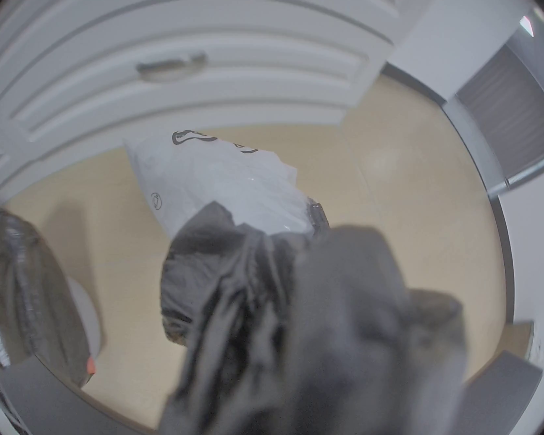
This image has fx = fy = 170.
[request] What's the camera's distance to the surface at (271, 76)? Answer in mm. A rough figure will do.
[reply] Somewhere near 254 mm.
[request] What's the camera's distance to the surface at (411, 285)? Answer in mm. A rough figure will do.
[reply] Somewhere near 350 mm.
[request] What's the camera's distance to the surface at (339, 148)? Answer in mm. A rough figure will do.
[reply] Somewhere near 421 mm.
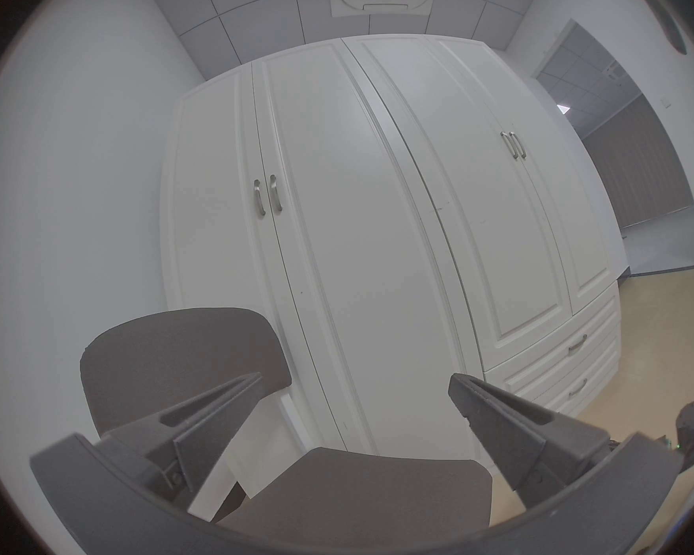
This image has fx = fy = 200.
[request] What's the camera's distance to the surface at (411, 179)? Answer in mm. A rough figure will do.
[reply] Somewhere near 482 mm.
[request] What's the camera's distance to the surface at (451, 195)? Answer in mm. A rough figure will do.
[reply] Somewhere near 475 mm.
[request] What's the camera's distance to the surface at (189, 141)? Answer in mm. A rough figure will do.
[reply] Somewhere near 530 mm.
